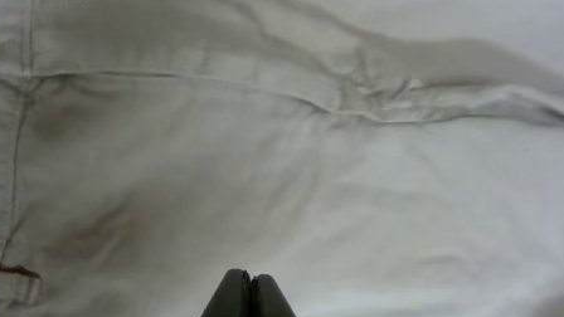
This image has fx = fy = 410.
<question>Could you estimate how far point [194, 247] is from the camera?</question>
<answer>8.2 inches</answer>
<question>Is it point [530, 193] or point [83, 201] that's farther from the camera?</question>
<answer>point [530, 193]</answer>
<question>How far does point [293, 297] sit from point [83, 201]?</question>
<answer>4.6 inches</answer>
